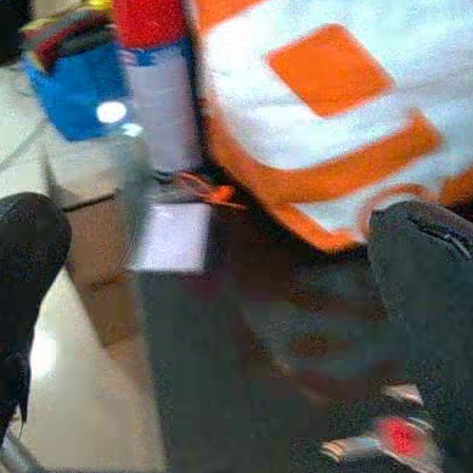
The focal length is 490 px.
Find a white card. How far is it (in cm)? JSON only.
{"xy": [174, 241], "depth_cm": 43.9}
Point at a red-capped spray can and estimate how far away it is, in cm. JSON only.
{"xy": [153, 75], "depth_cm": 43.3}
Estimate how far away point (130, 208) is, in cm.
48.6
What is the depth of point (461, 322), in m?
0.071
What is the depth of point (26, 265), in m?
0.083
